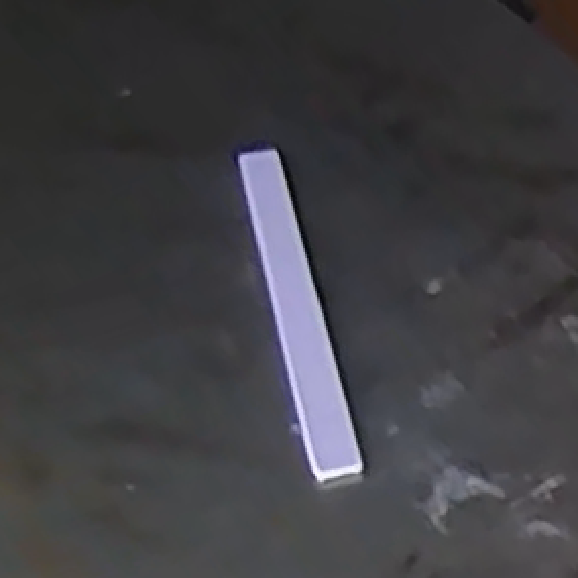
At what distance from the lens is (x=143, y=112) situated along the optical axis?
0.392 meters

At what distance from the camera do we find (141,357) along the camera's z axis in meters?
0.337

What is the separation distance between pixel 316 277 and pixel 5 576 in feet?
0.352

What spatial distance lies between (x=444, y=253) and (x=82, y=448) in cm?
10.7

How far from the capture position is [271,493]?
1.007 feet

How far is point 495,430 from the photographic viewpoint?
1.029ft

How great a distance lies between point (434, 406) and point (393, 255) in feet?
0.162

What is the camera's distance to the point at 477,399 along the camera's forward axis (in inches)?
12.61

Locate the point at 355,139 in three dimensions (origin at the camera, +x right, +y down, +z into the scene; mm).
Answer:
(19, -42, 382)

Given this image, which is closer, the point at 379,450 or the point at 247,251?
the point at 379,450

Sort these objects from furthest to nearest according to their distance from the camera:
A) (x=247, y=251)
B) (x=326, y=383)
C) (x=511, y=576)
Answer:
1. (x=247, y=251)
2. (x=326, y=383)
3. (x=511, y=576)

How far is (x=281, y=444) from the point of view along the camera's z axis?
31.6 cm

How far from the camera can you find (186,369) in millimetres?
335

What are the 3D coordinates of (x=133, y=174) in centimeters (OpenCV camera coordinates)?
(-4.3, -3.1, 37.8)

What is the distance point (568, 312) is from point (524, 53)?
101 mm

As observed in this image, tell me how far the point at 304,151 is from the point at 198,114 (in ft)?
0.108

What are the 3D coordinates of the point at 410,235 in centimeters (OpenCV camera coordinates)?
(3.2, -1.4, 35.6)

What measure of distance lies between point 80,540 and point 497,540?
0.307 feet

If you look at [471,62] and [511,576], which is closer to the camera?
[511,576]

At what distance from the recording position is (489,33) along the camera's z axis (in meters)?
0.412

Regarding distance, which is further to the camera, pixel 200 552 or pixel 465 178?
pixel 465 178

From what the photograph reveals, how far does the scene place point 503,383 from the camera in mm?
323

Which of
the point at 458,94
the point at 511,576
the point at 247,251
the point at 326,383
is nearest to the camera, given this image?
the point at 511,576
